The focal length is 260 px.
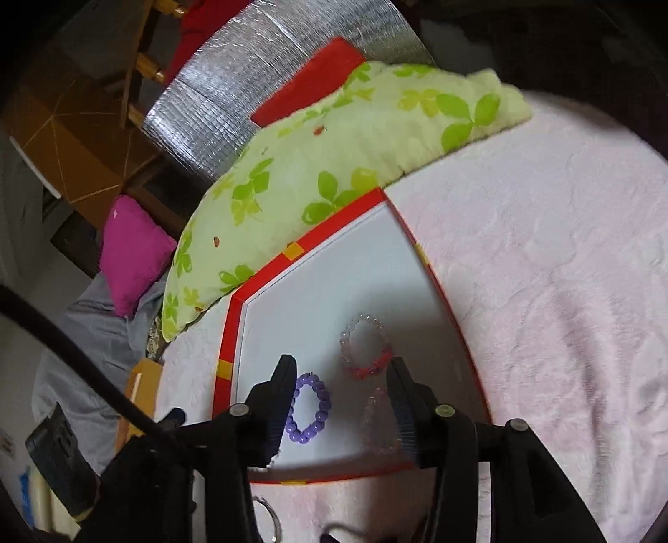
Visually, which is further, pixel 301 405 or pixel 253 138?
pixel 253 138

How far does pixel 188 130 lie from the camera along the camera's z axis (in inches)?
27.84

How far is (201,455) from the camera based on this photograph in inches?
2.46

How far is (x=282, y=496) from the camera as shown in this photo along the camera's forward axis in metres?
0.172

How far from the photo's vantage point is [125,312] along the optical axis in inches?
26.96

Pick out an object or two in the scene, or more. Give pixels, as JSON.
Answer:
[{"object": "purple bracelet", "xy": [311, 409]}]

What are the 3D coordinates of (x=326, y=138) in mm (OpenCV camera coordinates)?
(-17, -209, 299)

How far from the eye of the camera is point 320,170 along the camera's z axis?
0.316m

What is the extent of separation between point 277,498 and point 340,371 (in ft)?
0.449

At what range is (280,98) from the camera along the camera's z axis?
24.48 inches

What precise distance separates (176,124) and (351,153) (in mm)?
878

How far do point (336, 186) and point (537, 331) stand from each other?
28.8 centimetres

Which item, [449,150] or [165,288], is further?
[165,288]

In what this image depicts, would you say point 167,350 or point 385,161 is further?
point 167,350

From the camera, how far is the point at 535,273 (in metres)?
0.152

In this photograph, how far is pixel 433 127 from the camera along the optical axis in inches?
10.04

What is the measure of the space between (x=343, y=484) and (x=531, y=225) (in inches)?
10.17

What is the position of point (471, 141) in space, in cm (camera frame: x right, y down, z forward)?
(17.7, -20.4, 26.5)
